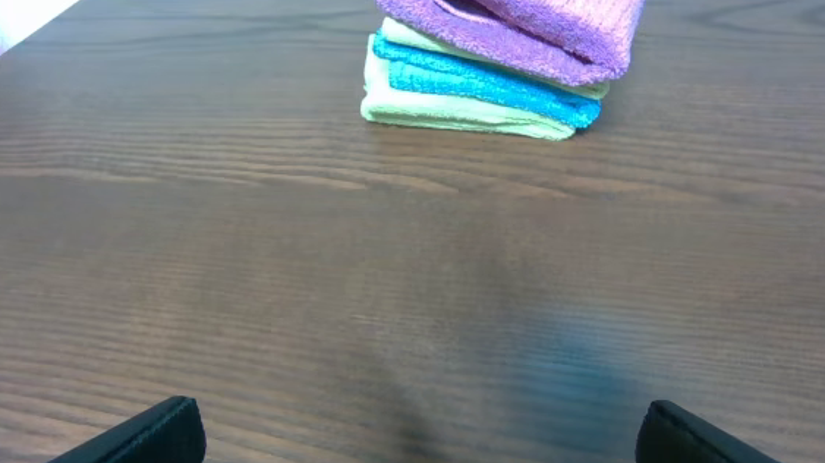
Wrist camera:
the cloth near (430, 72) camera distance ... 31.9 centimeters.
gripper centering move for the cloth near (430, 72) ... 1.0 centimeters to the right, then 4.1 centimeters up.
